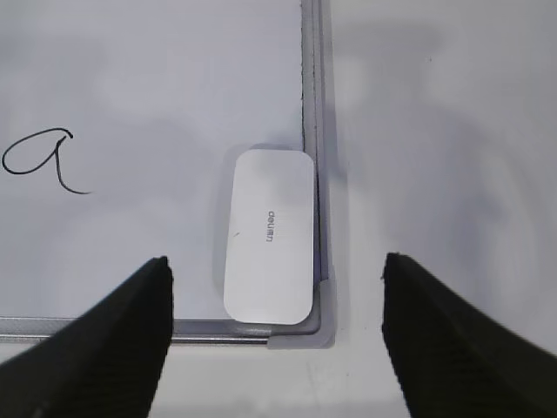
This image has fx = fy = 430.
Ignoring left-right and up-down, how far ahead of the fingers along the tool axis is the eraser at (268, 236)? -> 16.5 cm.
